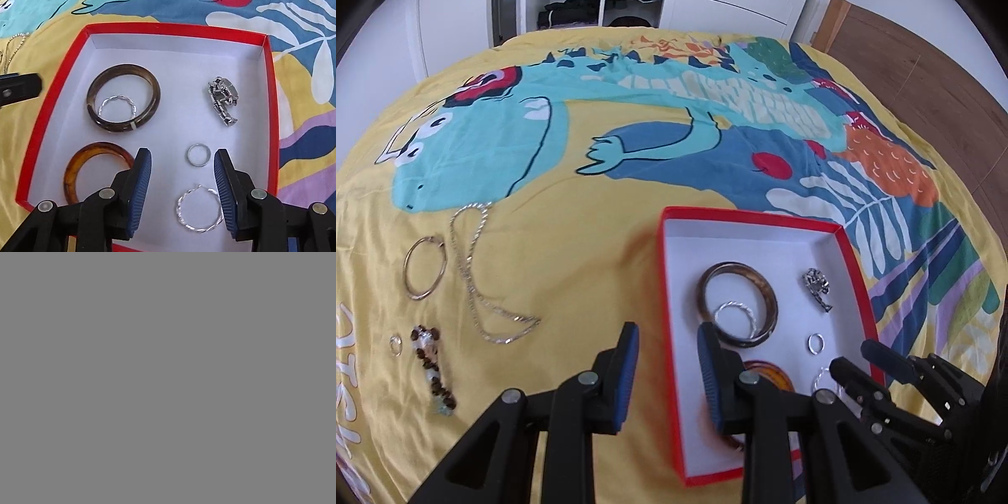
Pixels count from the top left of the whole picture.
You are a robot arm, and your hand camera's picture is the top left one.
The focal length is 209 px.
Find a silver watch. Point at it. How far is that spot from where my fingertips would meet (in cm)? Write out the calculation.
Where the fingertips would meet: at (184, 158), depth ~ 12.9 cm
Silver watch: at (223, 100), depth ~ 19.1 cm
Forward = object depth - fingertip depth = 19.1 - 12.9 = 6.2 cm
Right of the fingertips ~ 3.7 cm
Down from the fingertips ~ -3.7 cm
Distance = sqrt(forward**2 + right**2 + down**2) = sqrt(6.2**2 + 3.7**2 + (-3.7)**2) = 8.1 cm
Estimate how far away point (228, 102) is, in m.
0.188
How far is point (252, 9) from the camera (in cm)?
26.4
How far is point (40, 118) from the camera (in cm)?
16.2
